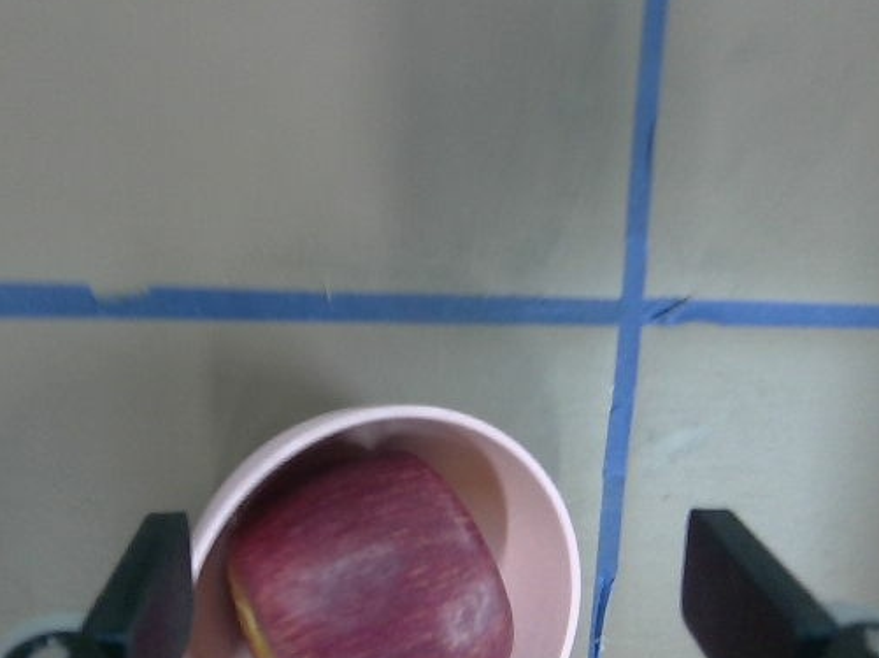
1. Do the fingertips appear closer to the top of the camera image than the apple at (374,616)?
yes
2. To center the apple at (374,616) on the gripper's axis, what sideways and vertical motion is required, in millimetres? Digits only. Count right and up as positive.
[-13, -50]
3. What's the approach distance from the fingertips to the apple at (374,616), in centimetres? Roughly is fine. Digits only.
5
